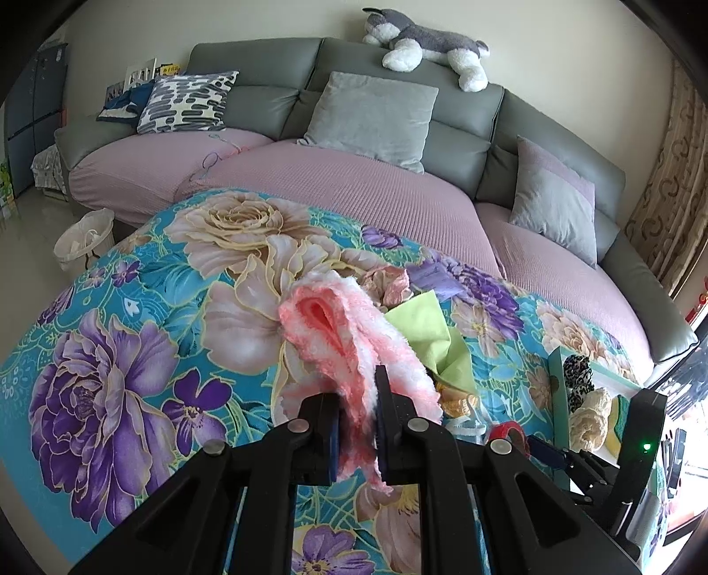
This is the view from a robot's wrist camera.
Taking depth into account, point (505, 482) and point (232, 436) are nineteen centimetres apart.
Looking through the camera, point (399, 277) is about twenty-seven centimetres away.
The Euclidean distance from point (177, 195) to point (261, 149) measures twenty-eight centimetres.
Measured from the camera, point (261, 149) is sixty-six centimetres away.
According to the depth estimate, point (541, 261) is fifty-seven centimetres from the camera.
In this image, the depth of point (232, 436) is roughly eighteen centimetres.
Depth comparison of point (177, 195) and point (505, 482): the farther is point (177, 195).
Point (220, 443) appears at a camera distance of seven centimetres.
